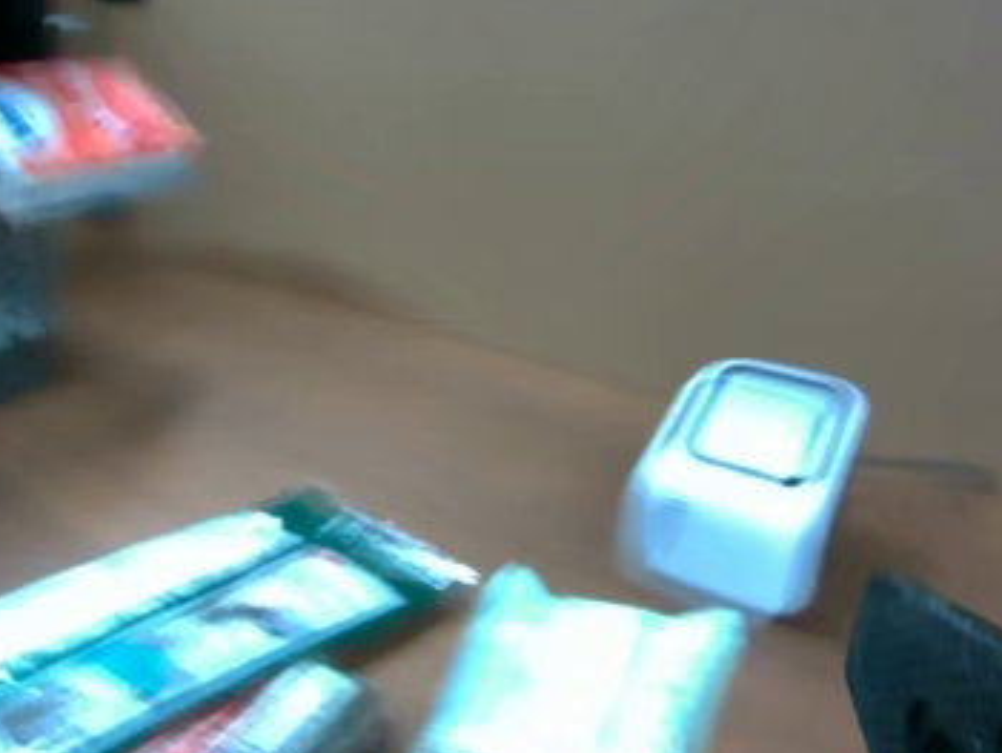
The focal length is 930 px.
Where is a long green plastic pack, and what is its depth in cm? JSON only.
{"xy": [588, 682], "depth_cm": 27.5}
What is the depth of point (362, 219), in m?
0.888
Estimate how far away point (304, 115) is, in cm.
90.7
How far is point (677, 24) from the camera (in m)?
0.636
